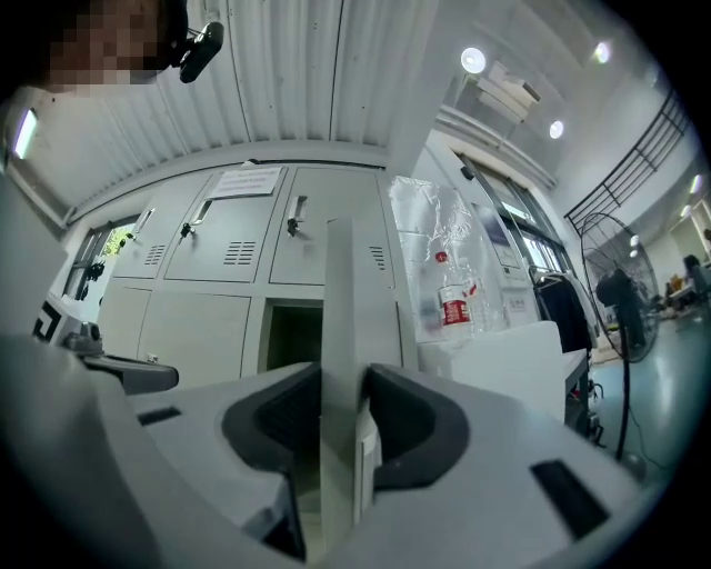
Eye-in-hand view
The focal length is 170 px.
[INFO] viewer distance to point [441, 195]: 640 mm.
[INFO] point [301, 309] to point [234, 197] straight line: 384 mm.
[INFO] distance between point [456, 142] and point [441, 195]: 3632 mm.
